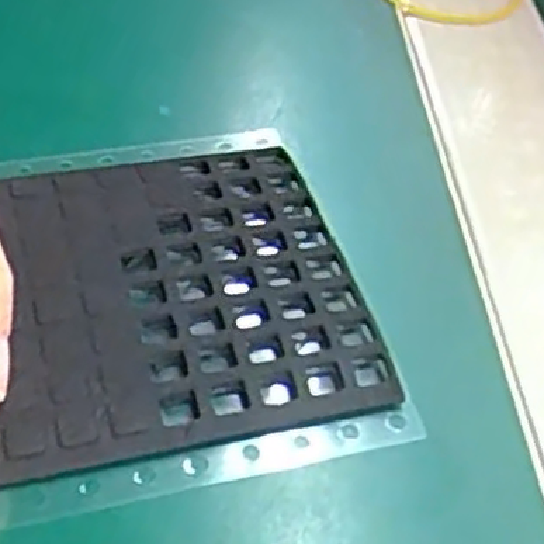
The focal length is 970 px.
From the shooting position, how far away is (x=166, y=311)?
6.90 inches

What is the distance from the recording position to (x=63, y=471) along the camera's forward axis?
0.507 ft

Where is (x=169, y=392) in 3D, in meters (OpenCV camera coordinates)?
(-0.017, 0.020, 0.164)

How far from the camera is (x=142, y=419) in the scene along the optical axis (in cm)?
16.0

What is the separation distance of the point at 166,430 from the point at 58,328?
28mm

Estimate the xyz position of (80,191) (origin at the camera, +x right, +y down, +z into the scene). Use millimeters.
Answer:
(-39, -16, 194)

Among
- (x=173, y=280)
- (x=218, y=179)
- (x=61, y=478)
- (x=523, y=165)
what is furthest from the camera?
(x=523, y=165)

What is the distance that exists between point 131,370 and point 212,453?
20 mm

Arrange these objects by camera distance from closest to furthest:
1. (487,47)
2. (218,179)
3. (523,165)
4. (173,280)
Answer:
(173,280)
(218,179)
(523,165)
(487,47)

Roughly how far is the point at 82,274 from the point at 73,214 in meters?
0.02

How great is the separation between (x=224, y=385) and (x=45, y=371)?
3.1 centimetres

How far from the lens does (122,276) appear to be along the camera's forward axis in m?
0.18

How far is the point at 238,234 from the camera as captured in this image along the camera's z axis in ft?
0.62

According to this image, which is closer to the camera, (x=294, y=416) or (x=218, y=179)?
(x=294, y=416)

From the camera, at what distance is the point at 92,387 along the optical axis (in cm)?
16.2

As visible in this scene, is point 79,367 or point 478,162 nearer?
point 79,367

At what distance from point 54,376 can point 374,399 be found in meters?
0.06

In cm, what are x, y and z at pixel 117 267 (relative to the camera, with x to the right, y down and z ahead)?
(-2.9, -0.1, 18.1)

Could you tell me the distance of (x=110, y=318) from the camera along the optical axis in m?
0.17

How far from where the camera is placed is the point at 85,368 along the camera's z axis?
0.540 feet

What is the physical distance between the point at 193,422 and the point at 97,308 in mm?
29

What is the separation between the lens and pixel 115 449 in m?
0.16

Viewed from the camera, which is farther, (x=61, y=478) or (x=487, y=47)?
(x=487, y=47)
